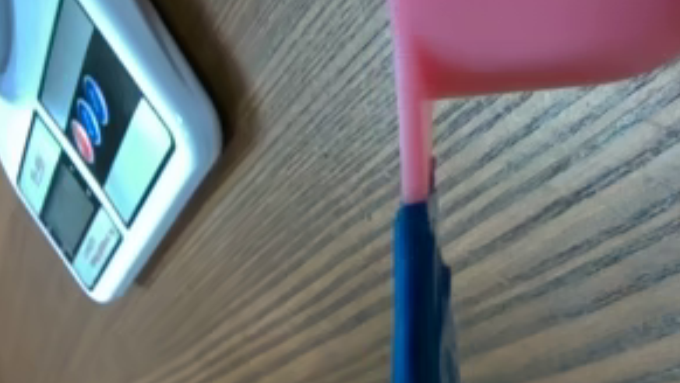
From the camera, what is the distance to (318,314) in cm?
21.7

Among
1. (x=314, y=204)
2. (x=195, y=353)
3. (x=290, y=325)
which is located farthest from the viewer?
(x=195, y=353)

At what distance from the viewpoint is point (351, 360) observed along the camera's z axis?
8.36 inches

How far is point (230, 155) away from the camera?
226mm

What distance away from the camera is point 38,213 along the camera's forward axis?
0.323m

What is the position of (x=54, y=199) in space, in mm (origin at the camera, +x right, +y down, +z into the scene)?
(-106, 3, 301)

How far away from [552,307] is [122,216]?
0.162 meters

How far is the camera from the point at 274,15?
18.4 cm

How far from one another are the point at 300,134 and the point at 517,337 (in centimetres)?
7.4

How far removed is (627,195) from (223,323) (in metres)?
0.181

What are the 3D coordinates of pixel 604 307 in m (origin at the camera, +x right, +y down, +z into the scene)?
(0.048, 0.021, 0.135)

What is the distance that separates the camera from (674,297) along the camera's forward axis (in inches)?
4.79

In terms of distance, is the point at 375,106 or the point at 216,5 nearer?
the point at 375,106

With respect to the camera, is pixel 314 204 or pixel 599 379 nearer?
pixel 599 379

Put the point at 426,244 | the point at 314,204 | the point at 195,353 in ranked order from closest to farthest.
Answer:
the point at 426,244
the point at 314,204
the point at 195,353

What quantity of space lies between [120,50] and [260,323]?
3.78 inches

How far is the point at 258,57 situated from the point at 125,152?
2.50 inches

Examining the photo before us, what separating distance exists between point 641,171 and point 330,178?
0.087 m

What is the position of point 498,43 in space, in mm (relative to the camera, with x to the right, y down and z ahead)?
(17, -16, 78)

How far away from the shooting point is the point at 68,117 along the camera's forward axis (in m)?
0.256

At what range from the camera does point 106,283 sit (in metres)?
0.304

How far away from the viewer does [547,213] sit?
137mm

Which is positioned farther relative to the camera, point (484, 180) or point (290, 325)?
point (290, 325)
